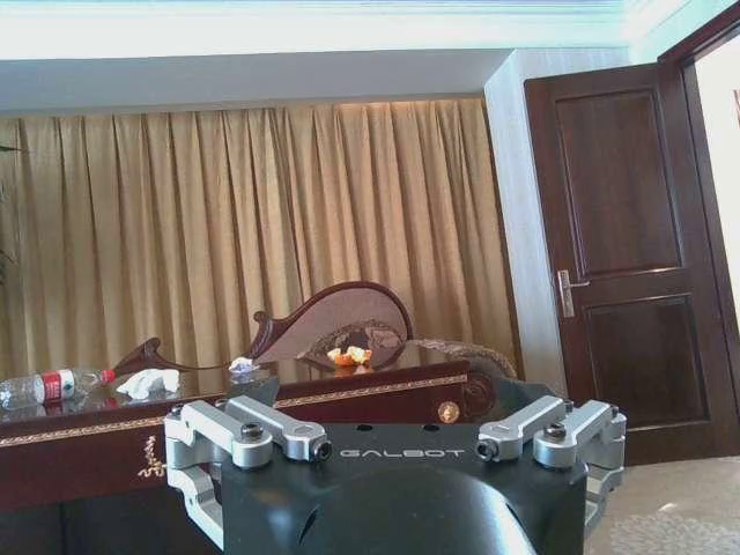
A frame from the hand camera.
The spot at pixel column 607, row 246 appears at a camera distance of 89 inches.
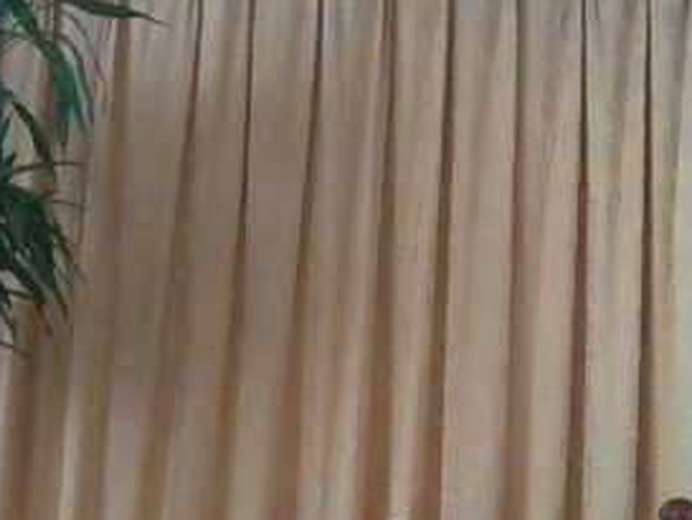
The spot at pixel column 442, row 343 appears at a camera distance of 99 inches.
